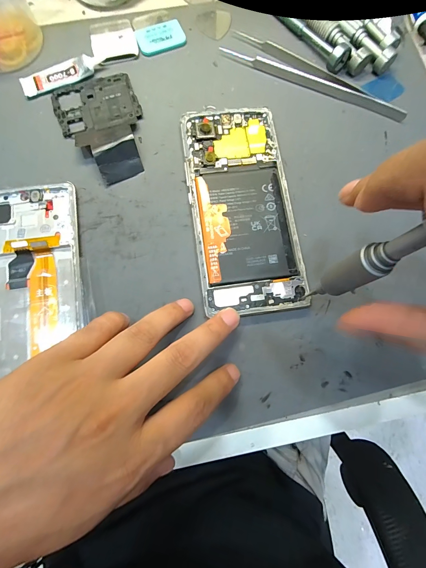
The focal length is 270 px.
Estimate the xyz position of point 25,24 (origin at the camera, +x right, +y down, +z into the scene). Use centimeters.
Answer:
(-14.8, -20.4, 21.6)

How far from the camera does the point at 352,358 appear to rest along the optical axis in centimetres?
18.3

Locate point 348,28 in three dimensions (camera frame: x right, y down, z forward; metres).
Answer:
(0.113, -0.213, 0.229)

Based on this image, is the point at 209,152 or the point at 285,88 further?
the point at 285,88

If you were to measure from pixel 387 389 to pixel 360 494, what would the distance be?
27.4 cm

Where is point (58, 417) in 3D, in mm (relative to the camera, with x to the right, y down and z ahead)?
(-62, 54, 110)

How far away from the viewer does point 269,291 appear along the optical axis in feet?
0.61

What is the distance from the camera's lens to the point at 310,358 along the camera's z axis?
0.18 meters

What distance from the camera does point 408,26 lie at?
246 millimetres

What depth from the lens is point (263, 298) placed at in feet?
0.60

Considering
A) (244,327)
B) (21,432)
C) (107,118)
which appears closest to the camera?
(21,432)

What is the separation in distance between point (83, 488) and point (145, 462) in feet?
0.08

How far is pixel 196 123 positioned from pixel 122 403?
19.8 cm

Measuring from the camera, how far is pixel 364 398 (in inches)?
7.09

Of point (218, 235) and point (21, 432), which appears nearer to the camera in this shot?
point (21, 432)

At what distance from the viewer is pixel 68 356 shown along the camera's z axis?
12.8 centimetres

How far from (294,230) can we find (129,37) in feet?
0.70

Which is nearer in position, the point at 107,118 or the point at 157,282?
the point at 157,282

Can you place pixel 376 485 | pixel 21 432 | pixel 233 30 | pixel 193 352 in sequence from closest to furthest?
pixel 21 432 → pixel 193 352 → pixel 233 30 → pixel 376 485

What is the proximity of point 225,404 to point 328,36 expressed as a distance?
11.96 inches

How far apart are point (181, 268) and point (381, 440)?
1085 mm

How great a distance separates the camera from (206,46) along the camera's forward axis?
9.24 inches

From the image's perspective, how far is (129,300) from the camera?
0.19m
